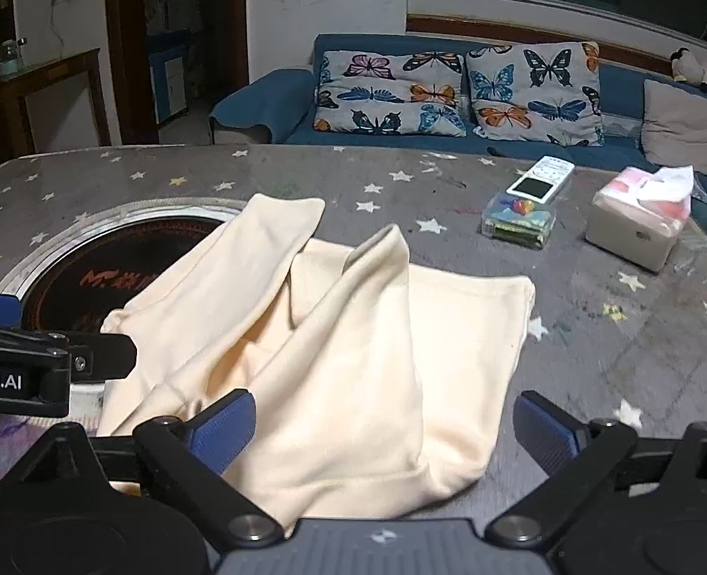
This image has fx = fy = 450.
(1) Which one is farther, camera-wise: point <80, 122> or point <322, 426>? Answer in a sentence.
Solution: I think point <80, 122>.
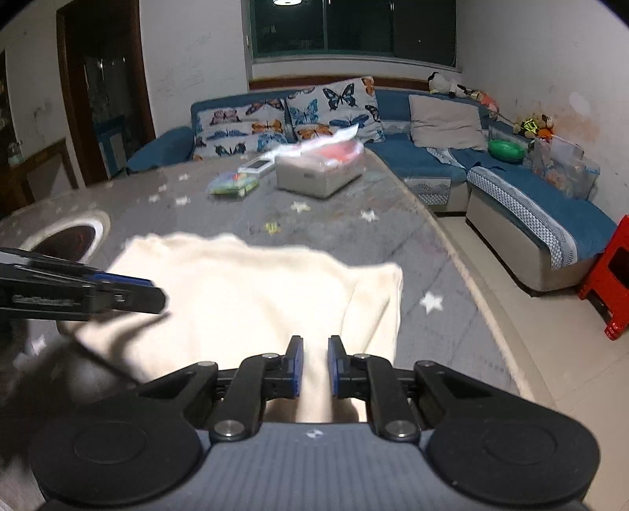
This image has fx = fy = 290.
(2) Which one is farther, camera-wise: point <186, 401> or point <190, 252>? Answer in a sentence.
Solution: I think point <190, 252>.
